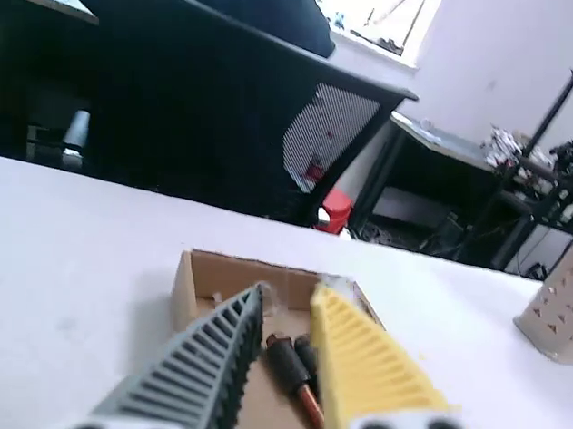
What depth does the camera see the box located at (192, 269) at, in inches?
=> The camera is 13.4 inches from the box located at (192, 269).
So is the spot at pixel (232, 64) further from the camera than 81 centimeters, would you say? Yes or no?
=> No.
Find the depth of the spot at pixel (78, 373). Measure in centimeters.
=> 26.2 centimeters from the camera.
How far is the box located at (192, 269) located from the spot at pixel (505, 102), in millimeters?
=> Straight line: 2488 millimeters.
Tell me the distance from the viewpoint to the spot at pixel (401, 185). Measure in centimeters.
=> Its depth is about 242.0 centimeters.
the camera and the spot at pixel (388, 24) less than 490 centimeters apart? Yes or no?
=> Yes.
